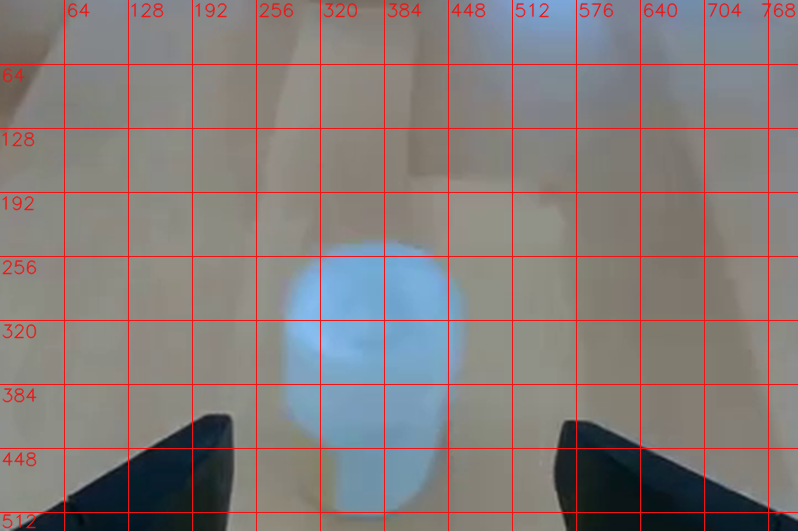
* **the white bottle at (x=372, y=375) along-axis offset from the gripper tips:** 1.5 cm
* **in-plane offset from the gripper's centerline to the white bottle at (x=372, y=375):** 0.4 cm to the left / 0.7 cm up
